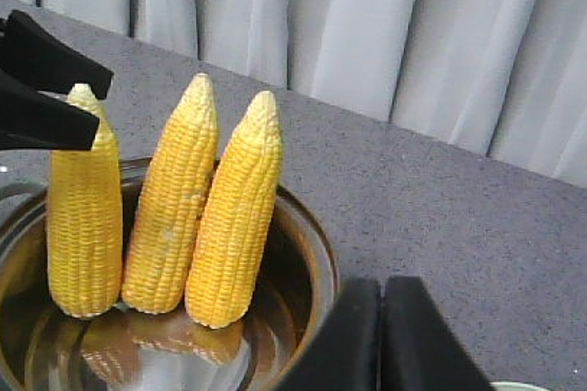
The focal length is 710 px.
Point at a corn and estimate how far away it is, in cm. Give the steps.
Position in the image: (175, 189)
Endpoints: (145, 310), (203, 73)
Size in the image = √((203 - 145)² + (310 - 73)²) = 244 px
Real size ≈ 17.7 cm
Distance from the camera = focal length × real size / size in the image = 710 × 17.7 / 244 = 51.5 cm
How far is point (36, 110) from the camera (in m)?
0.39
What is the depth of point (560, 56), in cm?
74.3
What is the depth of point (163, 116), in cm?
78.2
